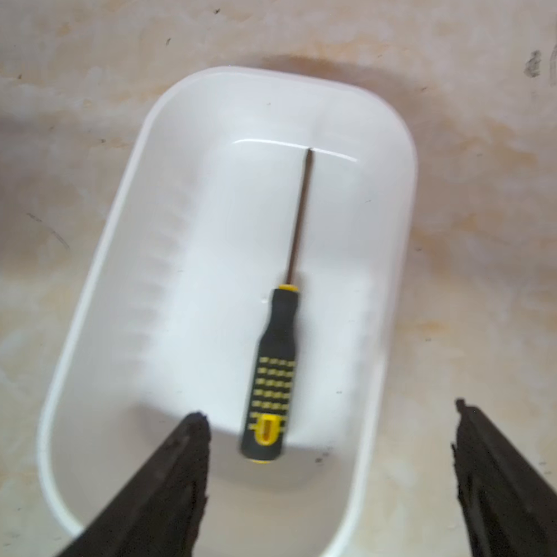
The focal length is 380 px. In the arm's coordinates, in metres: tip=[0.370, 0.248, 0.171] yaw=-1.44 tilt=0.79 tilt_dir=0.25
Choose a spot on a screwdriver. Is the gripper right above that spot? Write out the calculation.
Screwdriver: at (274, 362)
Going straight down, the gripper lands at: (354, 390)
Error right in the image ≈ -0.047 m
Error up in the image ≈ 0.016 m
Image right, in the arm's axes = (cos(yaw), sin(yaw)) = (cos(-1.44), sin(-1.44)) = (0.130, -0.991)
Image up, in the arm's axes = (-sin(yaw), cos(yaw)) = (0.991, 0.130)
Move = error right * image right + error up * image up = -0.047 * (0.130, -0.991) + 0.016 * (0.991, 0.130) = (0.010, 0.049) m
Goal = tip + move = (0.370, 0.248) + (0.010, 0.049) = (0.380, 0.297) m
Length of the move = sqrt(0.010^2 + 0.049^2) = 0.050 m
Lined up (within 0.02 m)? 0.050 >= 0.02, so no
